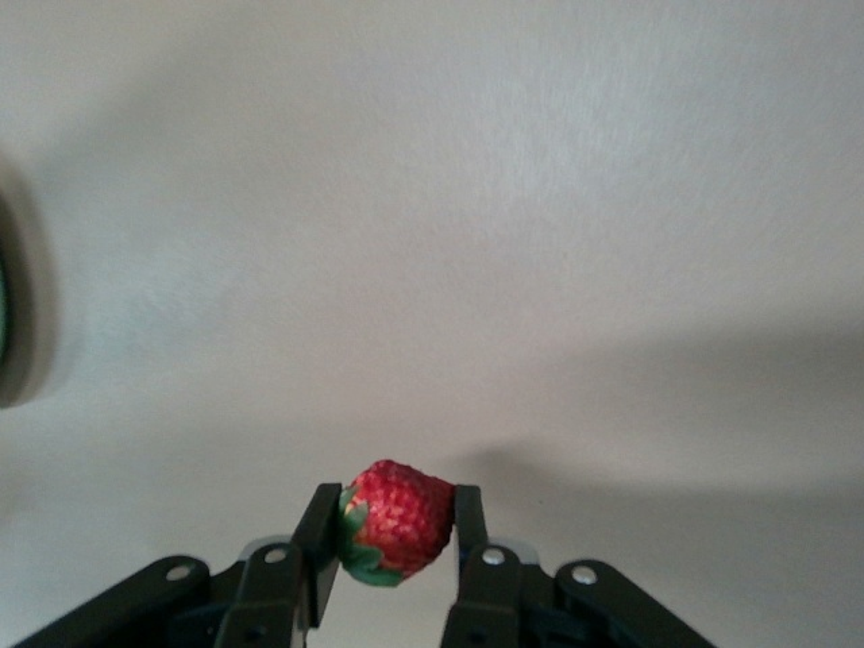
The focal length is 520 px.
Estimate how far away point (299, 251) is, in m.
0.245
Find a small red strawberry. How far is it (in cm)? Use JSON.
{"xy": [397, 509], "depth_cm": 13.6}
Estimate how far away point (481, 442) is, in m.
0.216
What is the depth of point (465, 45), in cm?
19.3
